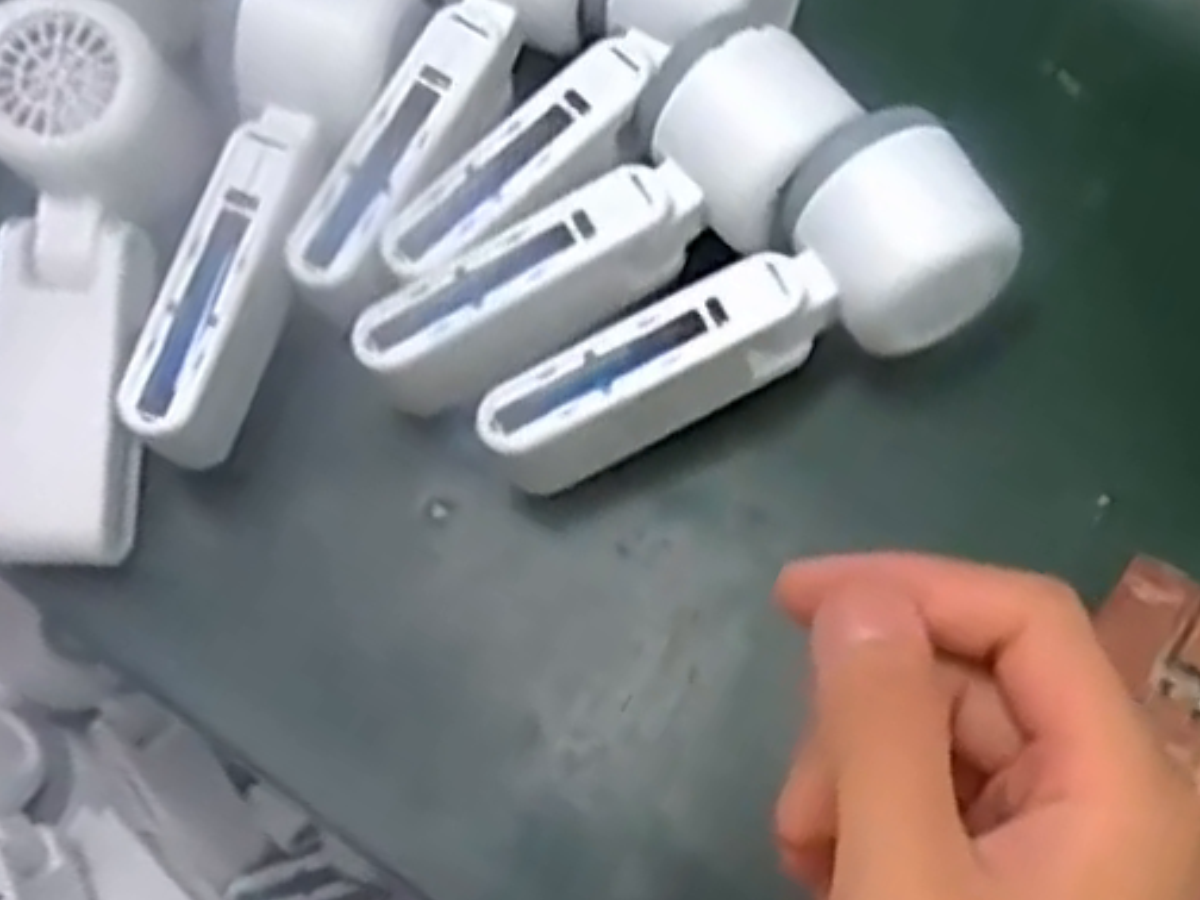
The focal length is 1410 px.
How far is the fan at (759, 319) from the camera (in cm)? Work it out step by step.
Edges: (533, 496), (980, 172)
Real span ≈ 16.5 cm
Span in pixels = √((980 − 533)² + (496 − 172)²) = 552 px
Depth = focal length × real span ÷ span in pixels = 1410 × 16.5 ÷ 552 = 42.1 cm
